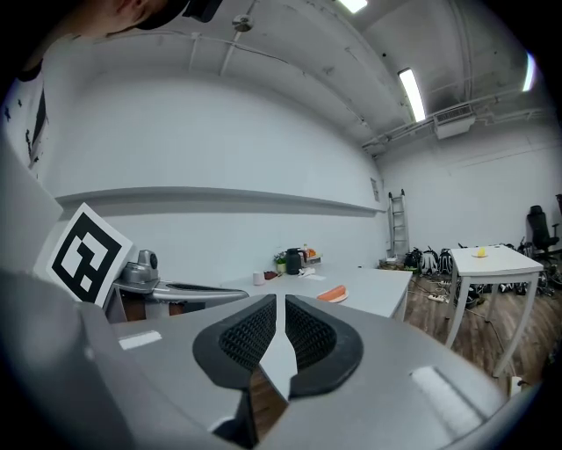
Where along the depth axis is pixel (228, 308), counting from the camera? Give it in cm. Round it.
I'd estimate 8 cm.

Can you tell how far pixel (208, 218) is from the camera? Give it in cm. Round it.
Roughly 98 cm.

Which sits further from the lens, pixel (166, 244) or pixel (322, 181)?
Pixel (322, 181) is further.

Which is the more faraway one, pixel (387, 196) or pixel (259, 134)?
That would be pixel (387, 196).

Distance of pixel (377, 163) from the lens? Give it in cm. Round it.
About 310 cm from the camera.

